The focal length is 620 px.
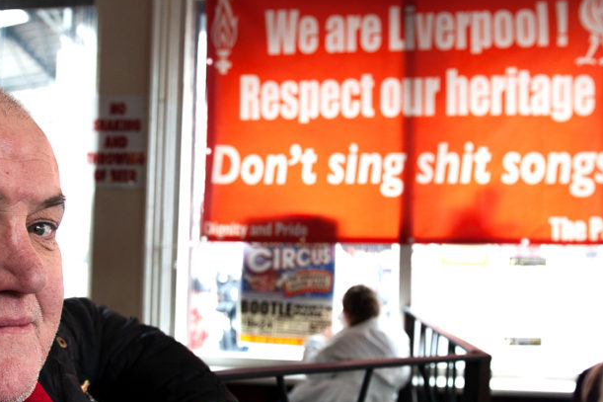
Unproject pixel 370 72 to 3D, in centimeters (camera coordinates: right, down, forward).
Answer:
(37, -70, 354)

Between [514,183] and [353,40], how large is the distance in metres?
1.16

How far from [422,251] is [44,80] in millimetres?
2487

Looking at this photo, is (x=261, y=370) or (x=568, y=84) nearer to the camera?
(x=261, y=370)

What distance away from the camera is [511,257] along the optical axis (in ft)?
11.8

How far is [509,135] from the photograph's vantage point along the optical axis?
3485 mm

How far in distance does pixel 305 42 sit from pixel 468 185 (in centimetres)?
119

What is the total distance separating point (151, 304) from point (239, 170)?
924mm

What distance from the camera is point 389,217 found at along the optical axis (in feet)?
11.4

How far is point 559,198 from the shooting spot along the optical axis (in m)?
3.45

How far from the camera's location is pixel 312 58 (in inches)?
140

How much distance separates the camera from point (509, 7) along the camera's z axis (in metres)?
3.55

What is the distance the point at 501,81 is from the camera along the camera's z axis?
3508 millimetres

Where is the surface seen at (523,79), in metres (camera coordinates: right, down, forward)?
(1.17, -0.64, 3.51)

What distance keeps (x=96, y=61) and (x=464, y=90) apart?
2.12 meters

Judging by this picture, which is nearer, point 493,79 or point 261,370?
point 261,370

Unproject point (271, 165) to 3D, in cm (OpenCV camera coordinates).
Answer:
(-17, -20, 352)

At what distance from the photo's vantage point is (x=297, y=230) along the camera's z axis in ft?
11.4

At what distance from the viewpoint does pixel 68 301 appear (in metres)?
1.21

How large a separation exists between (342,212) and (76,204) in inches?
62.1
